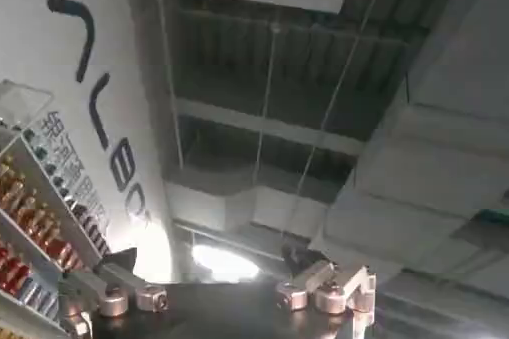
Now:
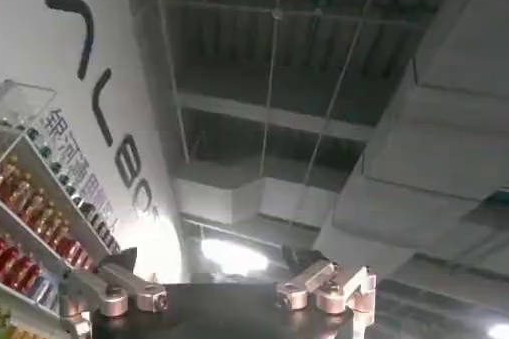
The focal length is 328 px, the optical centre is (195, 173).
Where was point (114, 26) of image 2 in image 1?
[115, 31]
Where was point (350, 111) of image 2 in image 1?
[344, 125]
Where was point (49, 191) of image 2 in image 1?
[42, 192]
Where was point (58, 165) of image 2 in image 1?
[53, 167]
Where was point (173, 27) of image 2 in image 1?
[173, 34]
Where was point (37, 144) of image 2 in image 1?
[33, 145]
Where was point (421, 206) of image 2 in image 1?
[410, 221]
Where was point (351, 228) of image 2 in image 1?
[341, 240]
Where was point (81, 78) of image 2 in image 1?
[79, 81]
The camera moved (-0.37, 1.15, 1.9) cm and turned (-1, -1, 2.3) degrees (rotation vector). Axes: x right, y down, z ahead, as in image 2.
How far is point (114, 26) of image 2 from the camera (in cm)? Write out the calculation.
Match in image 1: (115, 31)
Lens distortion: small
With the camera's turn undone = (115, 31) rotated by (1, 1, -2.3) degrees = (115, 28)
Parallax in y = 28 - 26 = 2 px, too small to triangulate
Depth ~ 258.9 cm
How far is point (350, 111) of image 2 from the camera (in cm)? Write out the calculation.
Match in image 1: (344, 125)
Lens distortion: small
With the camera's turn undone = (344, 125) rotated by (1, 1, -2.3) degrees = (349, 113)
Parallax in y = 113 - 111 = 2 px, too small to triangulate
Depth ~ 304.8 cm
